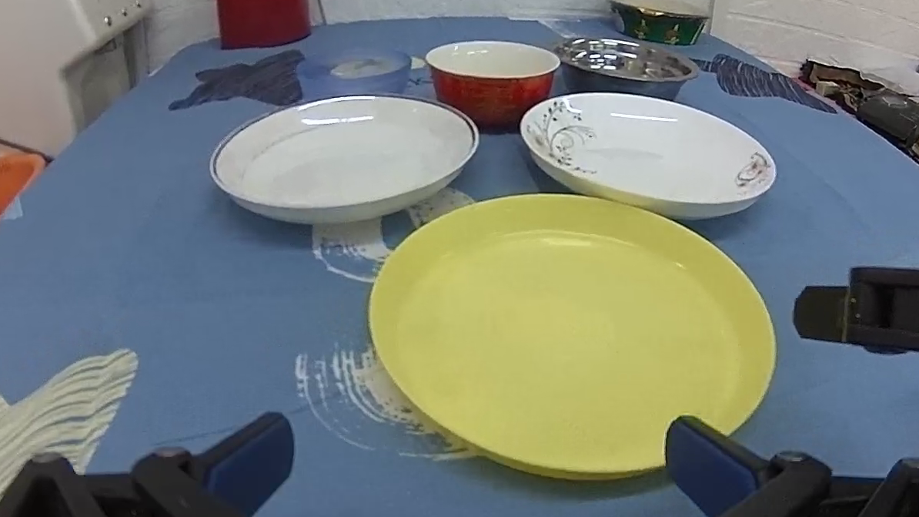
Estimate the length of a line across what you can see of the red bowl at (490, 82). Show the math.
True size: about 8.9 cm
Opposite edges: (434, 85), (552, 85)
Size in the image = 552 - 434 = 118 px
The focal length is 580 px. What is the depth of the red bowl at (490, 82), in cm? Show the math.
Depth = focal length * true size / size in the image = 580 * 8.9 / 118 = 43.7 cm
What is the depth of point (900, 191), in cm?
41.6
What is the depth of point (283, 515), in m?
0.181
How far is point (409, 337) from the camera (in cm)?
24.9
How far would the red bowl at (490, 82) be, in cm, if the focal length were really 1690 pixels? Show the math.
Depth = focal length * true size / size in the image = 1690 * 8.9 / 118 = 127.5 cm
